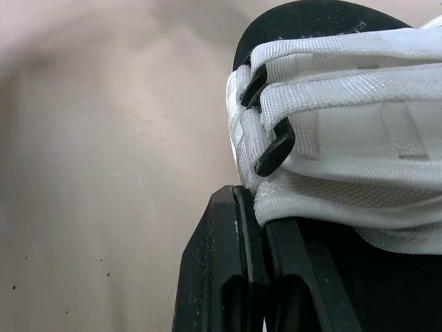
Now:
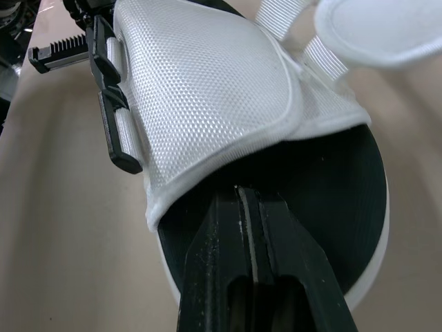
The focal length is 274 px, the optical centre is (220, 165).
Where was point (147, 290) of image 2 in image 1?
[191, 194]
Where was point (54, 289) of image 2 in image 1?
[92, 227]
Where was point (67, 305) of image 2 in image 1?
[112, 234]
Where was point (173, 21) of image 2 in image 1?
out of view
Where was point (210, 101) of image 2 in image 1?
out of view
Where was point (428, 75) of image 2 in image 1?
out of view
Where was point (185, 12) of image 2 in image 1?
out of view
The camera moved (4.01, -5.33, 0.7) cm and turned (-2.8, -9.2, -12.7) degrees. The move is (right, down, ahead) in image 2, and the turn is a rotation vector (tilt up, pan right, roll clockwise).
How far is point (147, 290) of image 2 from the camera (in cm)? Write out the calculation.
In image 1: (191, 194)
Lens distortion: small
Corrected for the turn = (191, 194) rotated by (2.8, 9.2, 12.7) degrees = (231, 178)
Disparity in y = 178 - 290 = -112 px
Pixels from centre = 178 - 165 = 13 px
Depth = (focal length * move down - pixels from centre * move ahead) / disparity = (274 * (-5.33) - 13 * 0.7) / (-112) = (-1460.42 - 9.1) / (-112) = -1469.52 / (-112) = 13.1 cm
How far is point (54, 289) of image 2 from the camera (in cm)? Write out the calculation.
In image 1: (92, 227)
Lens distortion: small
Corrected for the turn = (92, 227) rotated by (2.8, 9.2, 12.7) degrees = (135, 187)
Disparity in y = 187 - 289 = -102 px
Pixels from centre = 187 - 165 = 22 px
Depth = (focal length * move down - pixels from centre * move ahead) / disparity = (274 * (-5.33) - 22 * 0.7) / (-102) = (-1460.42 - 15.4) / (-102) = -1475.82 / (-102) = 14.5 cm
